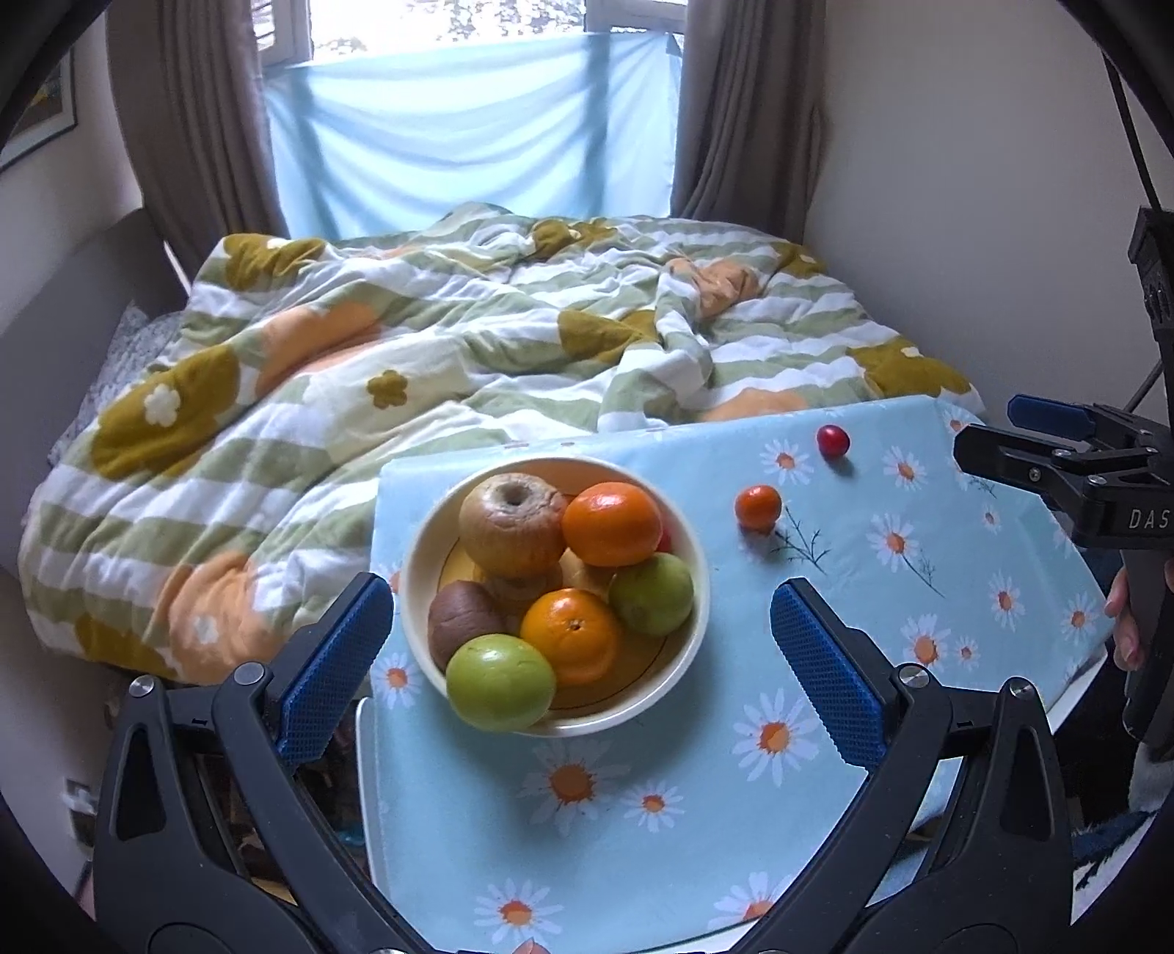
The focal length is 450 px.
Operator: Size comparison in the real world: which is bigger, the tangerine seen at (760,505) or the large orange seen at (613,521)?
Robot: the large orange
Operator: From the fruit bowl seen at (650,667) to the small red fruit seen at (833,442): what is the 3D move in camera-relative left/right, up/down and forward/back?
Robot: 0.195m to the right; 0.145m up; 0.122m forward
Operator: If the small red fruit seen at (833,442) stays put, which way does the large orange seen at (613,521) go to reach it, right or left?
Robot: right
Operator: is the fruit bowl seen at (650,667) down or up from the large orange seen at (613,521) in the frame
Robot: down
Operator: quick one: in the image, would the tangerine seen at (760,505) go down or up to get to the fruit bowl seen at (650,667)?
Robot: down
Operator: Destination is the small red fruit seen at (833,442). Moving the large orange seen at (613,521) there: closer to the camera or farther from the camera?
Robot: farther
